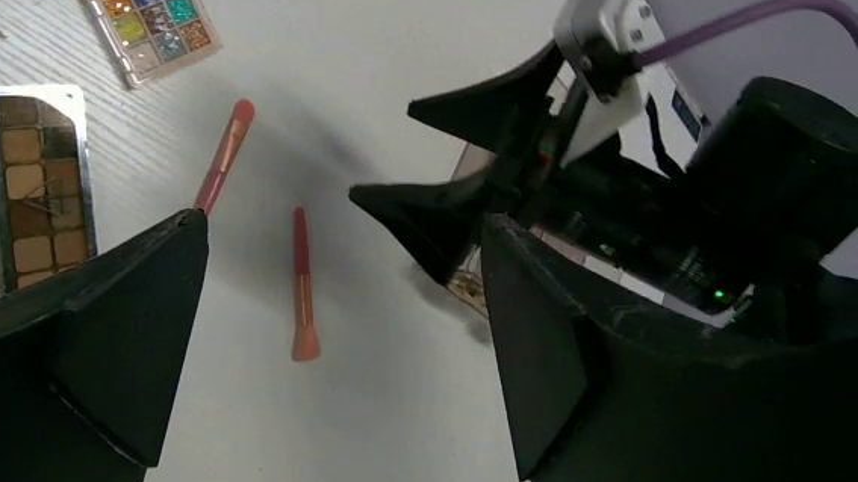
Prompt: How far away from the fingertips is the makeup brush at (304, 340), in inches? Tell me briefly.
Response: The separation between the fingertips and the makeup brush at (304, 340) measures 12.9 in.

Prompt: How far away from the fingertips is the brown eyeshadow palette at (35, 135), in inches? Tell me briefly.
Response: The separation between the fingertips and the brown eyeshadow palette at (35, 135) measures 10.5 in.

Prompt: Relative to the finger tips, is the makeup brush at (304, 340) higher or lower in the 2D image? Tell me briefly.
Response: The makeup brush at (304, 340) is lower in the 2D image.

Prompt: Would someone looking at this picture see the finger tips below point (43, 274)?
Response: No.

